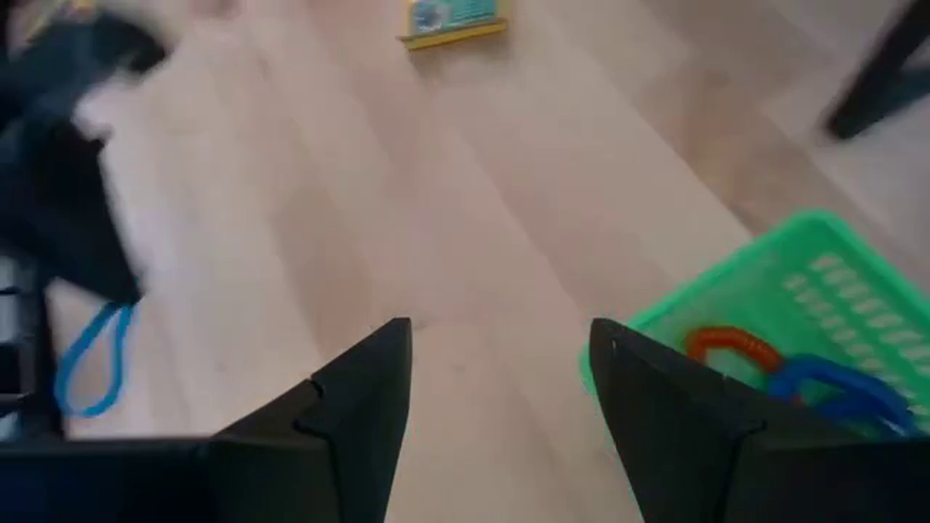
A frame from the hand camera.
Determine the axial distance between the fingertips and the green basket at (785, 313). Round it.
Answer: 10 cm
which way to nudge the arm for the green basket at (785, 313), left or right
Answer: Right
